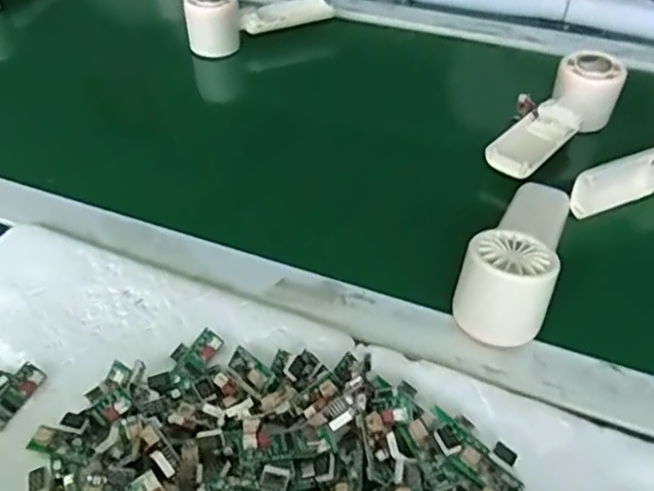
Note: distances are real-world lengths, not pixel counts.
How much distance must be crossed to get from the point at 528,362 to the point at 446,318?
0.188 feet

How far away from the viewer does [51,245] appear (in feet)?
1.40

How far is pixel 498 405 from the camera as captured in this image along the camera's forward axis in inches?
13.29

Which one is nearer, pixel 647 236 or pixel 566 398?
pixel 566 398

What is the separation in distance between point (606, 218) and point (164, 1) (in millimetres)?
637

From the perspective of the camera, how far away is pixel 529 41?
2.219ft

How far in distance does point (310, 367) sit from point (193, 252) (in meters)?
0.14

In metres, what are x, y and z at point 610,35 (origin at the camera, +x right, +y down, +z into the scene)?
(0.317, -0.234, 0.663)

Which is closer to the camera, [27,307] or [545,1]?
[27,307]

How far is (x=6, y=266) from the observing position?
0.41 m

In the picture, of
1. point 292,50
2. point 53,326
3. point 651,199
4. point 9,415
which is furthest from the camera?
point 292,50

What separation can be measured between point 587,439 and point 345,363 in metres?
0.14

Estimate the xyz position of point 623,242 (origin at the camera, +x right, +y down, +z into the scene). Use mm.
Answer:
(269, -3, 538)

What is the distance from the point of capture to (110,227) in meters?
0.45

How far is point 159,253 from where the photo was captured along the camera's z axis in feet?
1.42

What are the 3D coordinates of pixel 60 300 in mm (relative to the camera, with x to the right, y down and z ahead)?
(-175, 36, 390)

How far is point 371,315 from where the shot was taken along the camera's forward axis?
39.5 centimetres

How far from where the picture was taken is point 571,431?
32.6 cm

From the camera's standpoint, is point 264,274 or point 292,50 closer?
point 264,274

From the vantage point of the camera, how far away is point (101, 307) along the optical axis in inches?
15.14

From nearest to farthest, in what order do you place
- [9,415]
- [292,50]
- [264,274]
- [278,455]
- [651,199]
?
[278,455], [9,415], [264,274], [651,199], [292,50]

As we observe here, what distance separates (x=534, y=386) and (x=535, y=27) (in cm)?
48.1

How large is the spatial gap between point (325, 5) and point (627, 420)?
0.53 m
